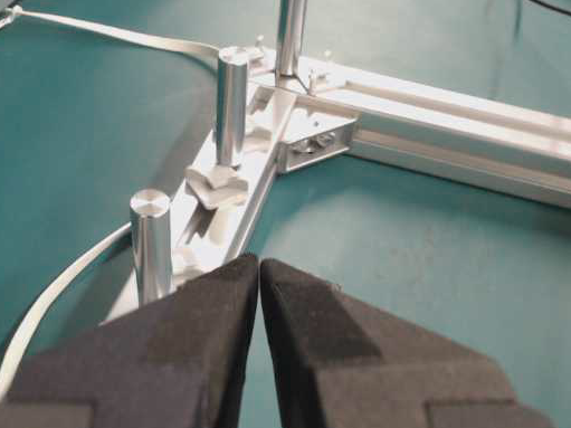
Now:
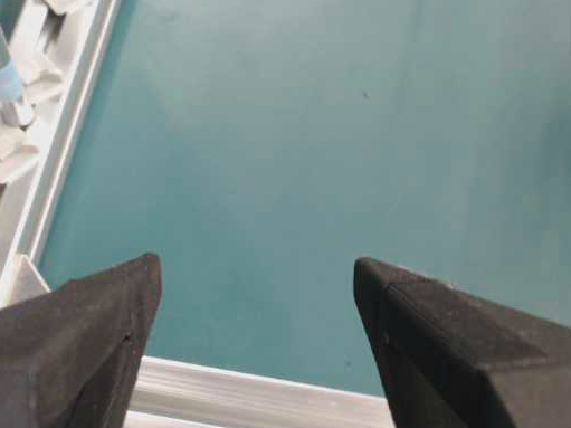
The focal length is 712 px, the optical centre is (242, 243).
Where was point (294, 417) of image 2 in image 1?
out of view
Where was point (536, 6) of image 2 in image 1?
out of view
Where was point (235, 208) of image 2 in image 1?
out of view
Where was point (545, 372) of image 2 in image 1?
on the gripper
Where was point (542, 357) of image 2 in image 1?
on the gripper
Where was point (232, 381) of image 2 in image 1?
out of view
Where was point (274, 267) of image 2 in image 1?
out of view
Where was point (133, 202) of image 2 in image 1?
out of view
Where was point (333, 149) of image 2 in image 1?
out of view
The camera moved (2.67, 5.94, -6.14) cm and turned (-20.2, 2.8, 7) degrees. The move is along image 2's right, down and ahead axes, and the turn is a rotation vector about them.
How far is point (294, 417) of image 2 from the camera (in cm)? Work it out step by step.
In image 1: out of view, so can't triangulate
Depth by eye ~ 23.1 cm
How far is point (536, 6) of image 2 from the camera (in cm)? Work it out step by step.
In image 1: out of view, so can't triangulate
Depth by eye ~ 34.1 cm
